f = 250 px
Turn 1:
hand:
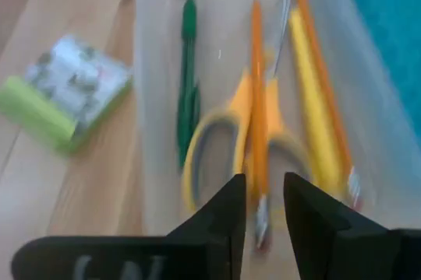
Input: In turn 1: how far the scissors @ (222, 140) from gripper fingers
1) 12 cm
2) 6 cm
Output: 2
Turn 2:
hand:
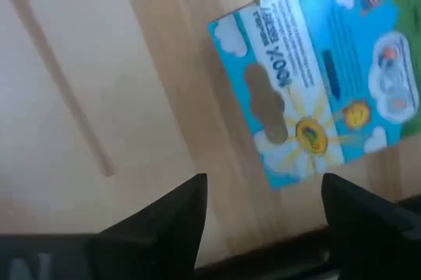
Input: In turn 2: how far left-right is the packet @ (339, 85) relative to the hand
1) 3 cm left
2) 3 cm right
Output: 2
